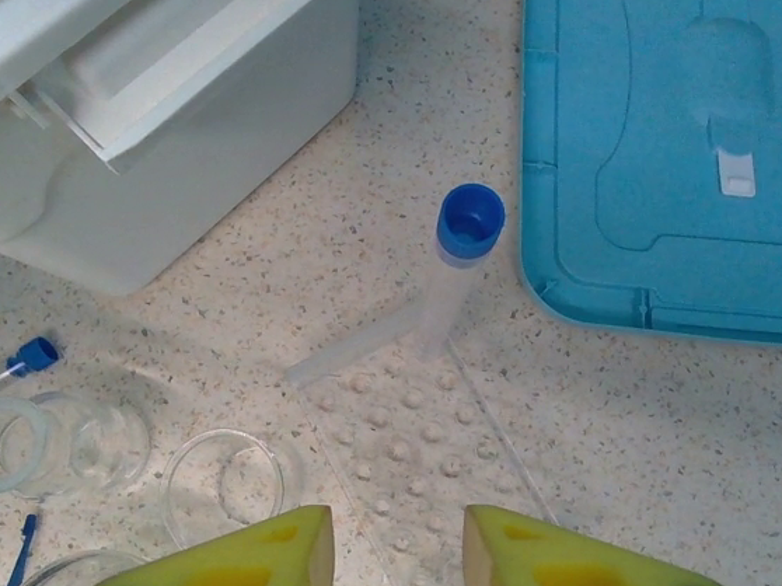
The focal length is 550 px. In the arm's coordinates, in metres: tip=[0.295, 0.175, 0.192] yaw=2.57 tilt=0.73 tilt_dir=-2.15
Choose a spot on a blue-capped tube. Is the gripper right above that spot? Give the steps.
Blue-capped tube: pixel (471, 226)
Where the gripper would land: (394, 502)
Gap right in the picture ≈ 0.018 m
Gap up in the picture ≈ 0.066 m
Picture right, in the arm's axes = (cos(yaw), sin(yaw)) = (cos(2.57), sin(2.57)) = (-0.841, 0.541)
Picture up, in the arm's axes = (-sin(yaw), cos(yaw)) = (-0.541, -0.841)
Move = gap right × picture right + gap up × picture up = 0.018 × (-0.841, 0.541) + 0.066 × (-0.541, -0.841) = (-0.051, -0.046) m
Goal = tip + move = (0.295, 0.175) + (-0.051, -0.046) = (0.244, 0.129) m
Length of the move = √((-0.051)² + (-0.046)²) = 0.069 m
Lined up (within 0.02 m)? 0.069 ≥ 0.02, so no
